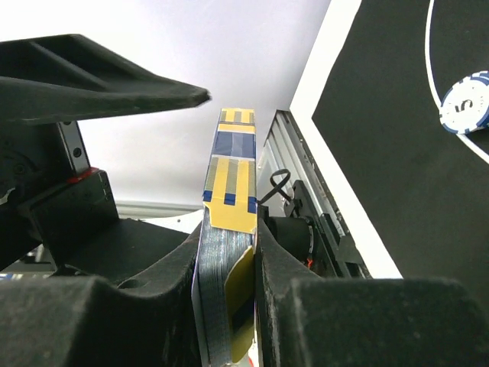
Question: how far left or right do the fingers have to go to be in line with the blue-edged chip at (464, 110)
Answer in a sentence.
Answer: The horizontal offset in the image from the tool tip to the blue-edged chip at (464, 110) is 16.2 cm to the right.

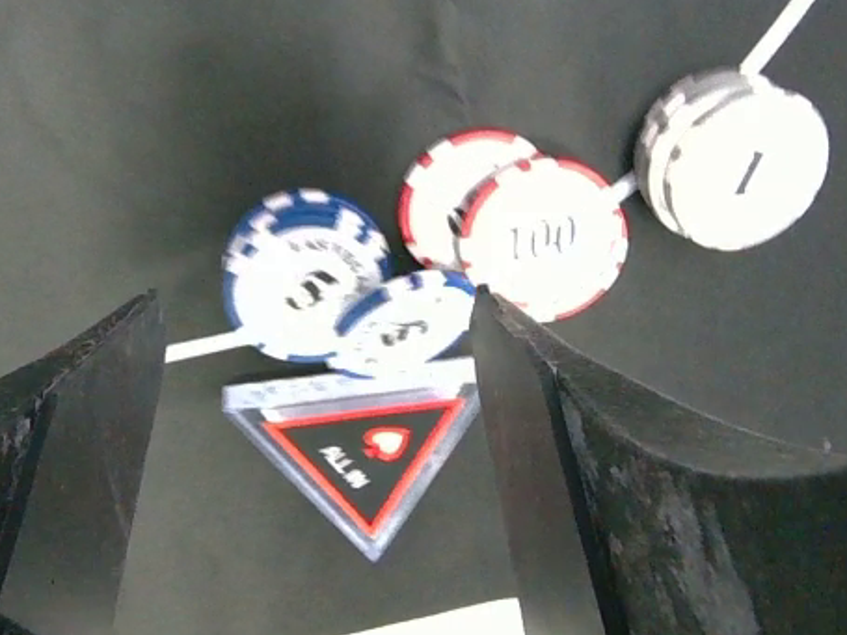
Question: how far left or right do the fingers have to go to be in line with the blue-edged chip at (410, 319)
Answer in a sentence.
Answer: The horizontal offset in the image from the tool tip to the blue-edged chip at (410, 319) is 2.2 cm to the right.

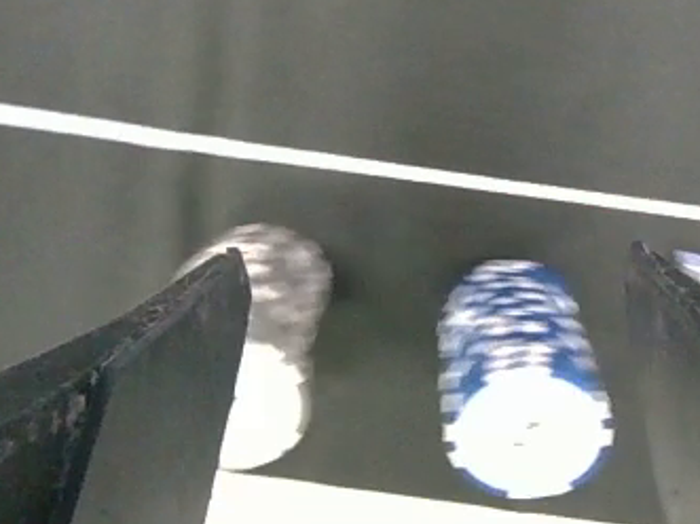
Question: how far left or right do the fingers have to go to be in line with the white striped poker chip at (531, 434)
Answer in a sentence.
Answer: The horizontal offset in the image from the tool tip to the white striped poker chip at (531, 434) is 2.2 cm to the right.

